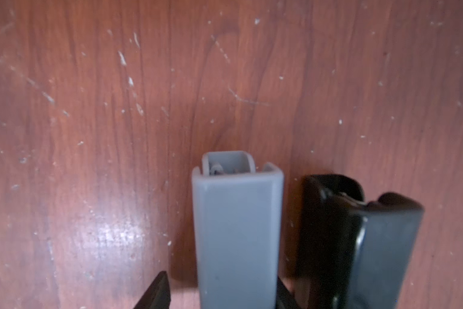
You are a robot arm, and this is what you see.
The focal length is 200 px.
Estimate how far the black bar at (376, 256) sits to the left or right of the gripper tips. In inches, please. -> right 2.0 in
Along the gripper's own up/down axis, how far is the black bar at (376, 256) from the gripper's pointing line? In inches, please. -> up 1.3 in
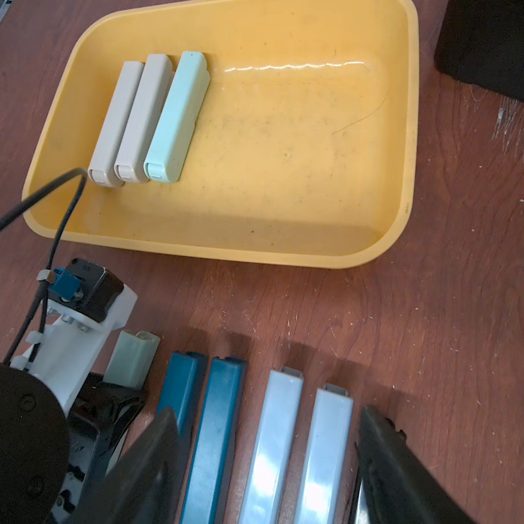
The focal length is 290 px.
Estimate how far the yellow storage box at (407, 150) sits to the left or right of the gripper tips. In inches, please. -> right 3.7 in
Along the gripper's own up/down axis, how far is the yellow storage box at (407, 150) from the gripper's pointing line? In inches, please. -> up 2.3 in
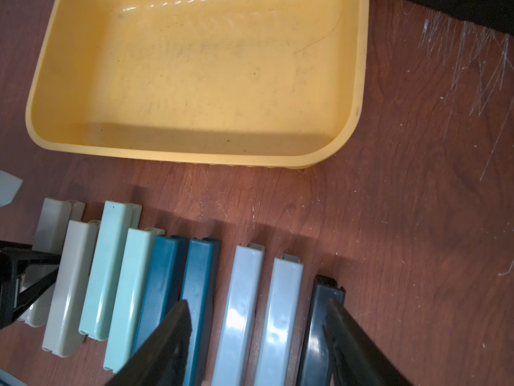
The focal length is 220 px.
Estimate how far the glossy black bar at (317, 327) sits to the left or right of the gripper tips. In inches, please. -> right 1.8 in
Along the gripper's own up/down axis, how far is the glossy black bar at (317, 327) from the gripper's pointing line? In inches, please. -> down 3.5 in
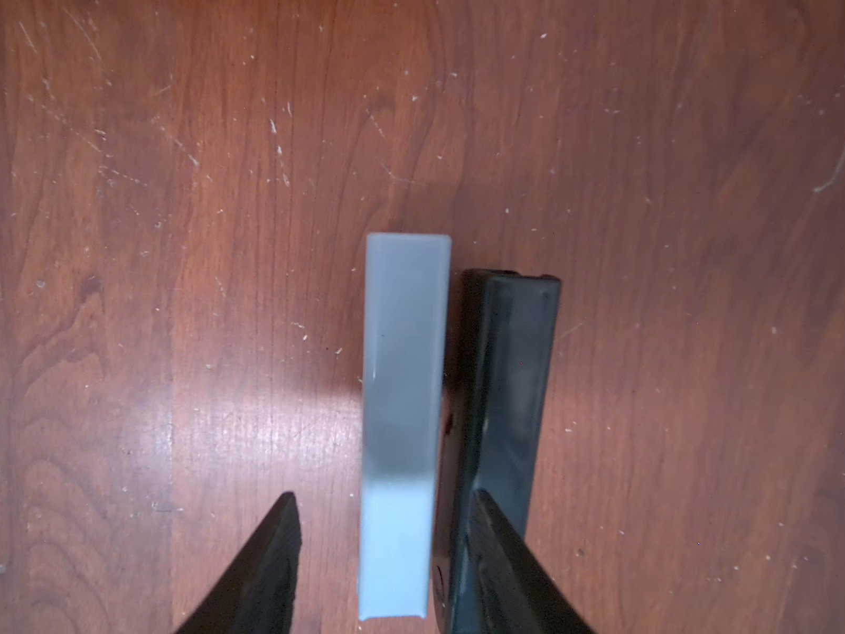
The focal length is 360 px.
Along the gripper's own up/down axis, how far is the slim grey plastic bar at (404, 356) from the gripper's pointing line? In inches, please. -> up 1.0 in
